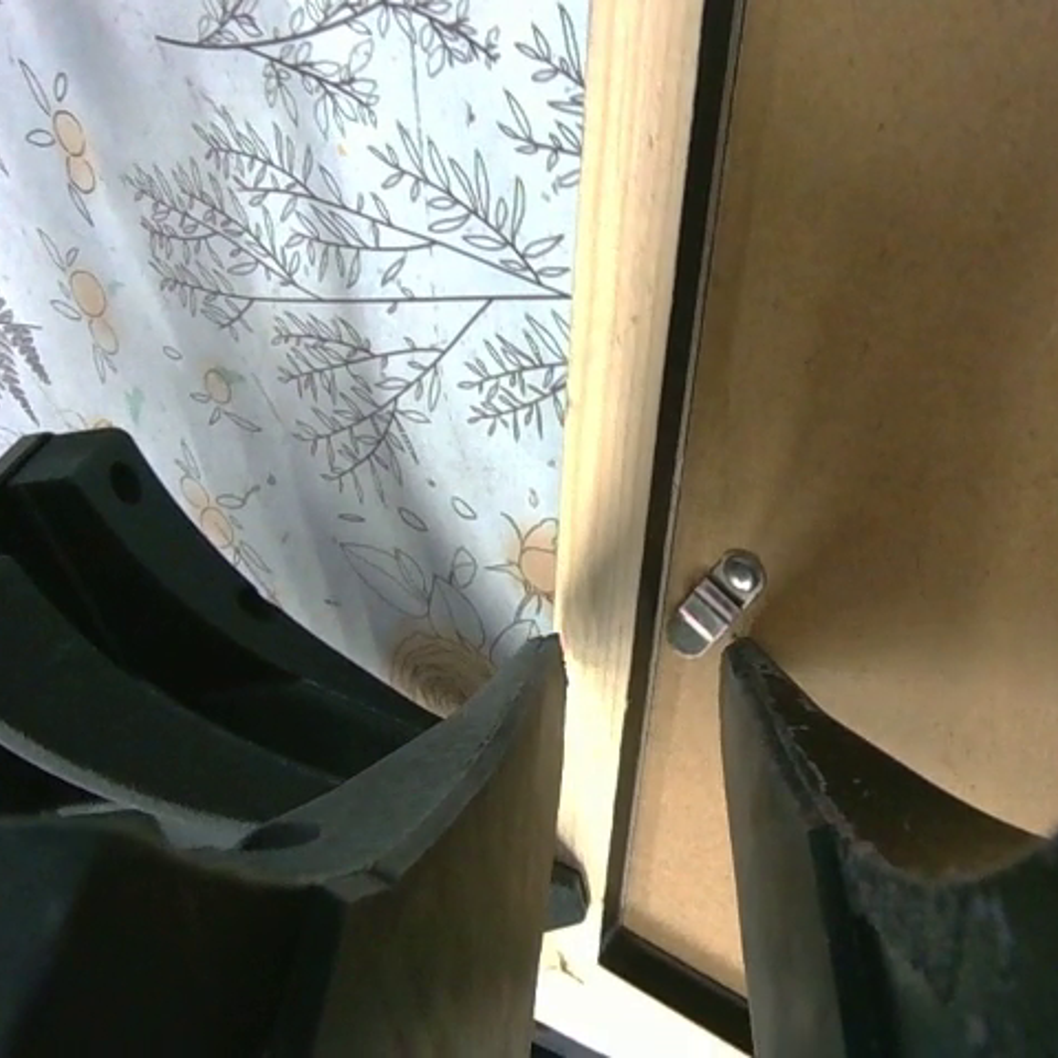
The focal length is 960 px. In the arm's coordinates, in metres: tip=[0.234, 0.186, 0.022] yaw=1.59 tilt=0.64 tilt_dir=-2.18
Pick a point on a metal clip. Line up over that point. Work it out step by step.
Metal clip: pixel (724, 594)
Going straight down, the gripper lands at: (675, 623)
Offset right in the picture ≈ 0.008 m
Offset up in the picture ≈ 0.008 m
Picture right, in the arm's axes = (cos(yaw), sin(yaw)) = (cos(1.59), sin(1.59)) = (-0.019, 1.000)
Picture up, in the arm's axes = (-sin(yaw), cos(yaw)) = (-1.000, -0.019)
Move = offset right * picture right + offset up * picture up = 0.008 * (-0.019, 1.000) + 0.008 * (-1.000, -0.019) = (-0.008, 0.008) m
Target = tip + move = (0.234, 0.186) + (-0.008, 0.008) = (0.226, 0.194) m
Distance to move = sqrt((-0.008)^2 + 0.008^2) = 0.011 m
Already lined up (within 0.02 m)? 0.011 < 0.02, so yes
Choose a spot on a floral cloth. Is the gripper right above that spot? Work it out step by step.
Floral cloth: pixel (236, 188)
Going straight down, the gripper lands at: (675, 623)
Offset right in the picture ≈ -0.100 m
Offset up in the picture ≈ 0.059 m
Picture right, in the arm's axes = (cos(yaw), sin(yaw)) = (cos(1.59), sin(1.59)) = (-0.019, 1.000)
Picture up, in the arm's axes = (-sin(yaw), cos(yaw)) = (-1.000, -0.019)
Move = offset right * picture right + offset up * picture up = -0.100 * (-0.019, 1.000) + 0.059 * (-1.000, -0.019) = (-0.057, -0.101) m
Target = tip + move = (0.234, 0.186) + (-0.057, -0.101) = (0.177, 0.085) m
Distance to move = sqrt((-0.057)^2 + (-0.101)^2) = 0.116 m
Lined up (within 0.02 m)? 0.116 >= 0.02, so no
